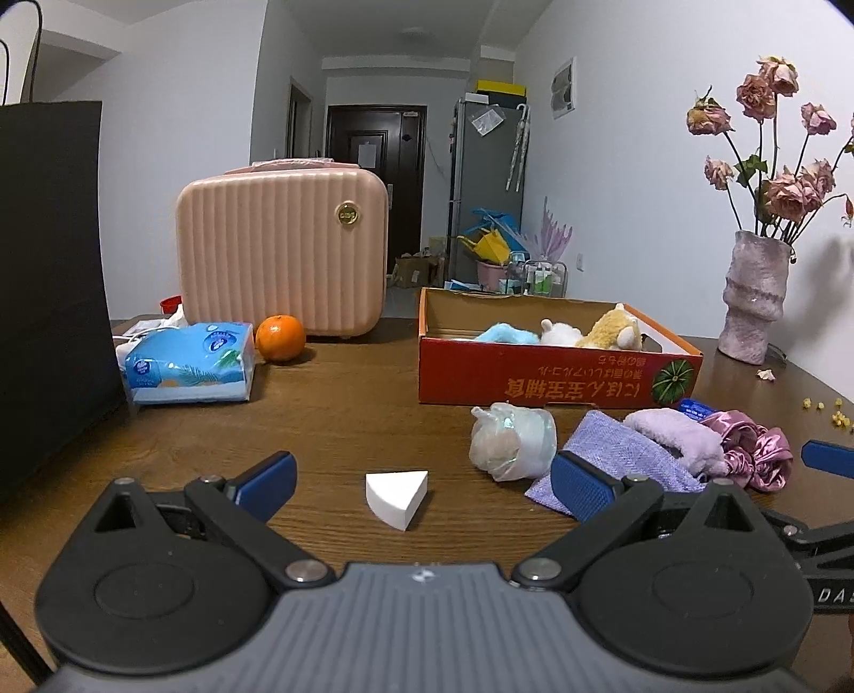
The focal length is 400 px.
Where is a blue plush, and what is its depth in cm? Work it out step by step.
Pixel: (505, 335)
Edge pixels: (483, 332), (537, 335)
Size in pixels = √((537 − 483)² + (335 − 332)²) = 54 px
Real size ≈ 5.4 cm
Depth = focal length × real size ÷ size in pixels = 400 × 5.4 ÷ 54 = 40.0 cm
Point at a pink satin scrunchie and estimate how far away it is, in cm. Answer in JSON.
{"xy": [753, 448], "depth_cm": 25.4}
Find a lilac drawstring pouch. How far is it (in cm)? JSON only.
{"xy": [625, 461], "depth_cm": 24.5}
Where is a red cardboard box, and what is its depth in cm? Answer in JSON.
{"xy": [534, 381], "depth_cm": 38.5}
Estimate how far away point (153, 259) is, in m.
2.438
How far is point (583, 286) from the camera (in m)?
1.843
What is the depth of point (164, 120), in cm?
204.2
